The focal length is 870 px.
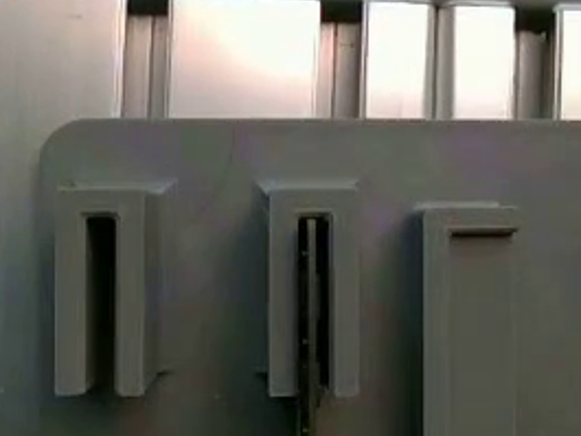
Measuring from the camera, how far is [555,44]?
180 millimetres

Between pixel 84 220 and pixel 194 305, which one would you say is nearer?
pixel 84 220

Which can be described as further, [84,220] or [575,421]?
[575,421]

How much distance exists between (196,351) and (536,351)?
0.07 metres

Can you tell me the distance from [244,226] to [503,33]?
0.07 metres

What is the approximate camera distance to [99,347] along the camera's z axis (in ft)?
0.49

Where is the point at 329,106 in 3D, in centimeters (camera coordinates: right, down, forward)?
(0.8, -2.3, 17.8)

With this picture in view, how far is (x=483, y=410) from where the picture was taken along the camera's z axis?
0.534 feet

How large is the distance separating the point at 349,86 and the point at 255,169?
0.089 feet

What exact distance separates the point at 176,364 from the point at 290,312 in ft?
0.10

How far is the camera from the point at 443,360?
16.1 cm

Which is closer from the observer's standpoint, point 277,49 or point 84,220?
point 84,220

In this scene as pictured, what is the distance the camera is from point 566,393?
0.17 m

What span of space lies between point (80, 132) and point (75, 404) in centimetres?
5.3

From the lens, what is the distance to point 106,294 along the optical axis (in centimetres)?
15.1

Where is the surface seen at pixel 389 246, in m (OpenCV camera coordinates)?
(0.019, 0.005, 0.171)

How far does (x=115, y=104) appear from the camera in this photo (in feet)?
0.57

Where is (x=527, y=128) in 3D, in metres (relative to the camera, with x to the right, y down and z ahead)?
(0.047, -0.018, 0.174)

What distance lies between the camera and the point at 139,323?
145mm

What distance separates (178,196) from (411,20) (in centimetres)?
5.9

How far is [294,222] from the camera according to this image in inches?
5.85
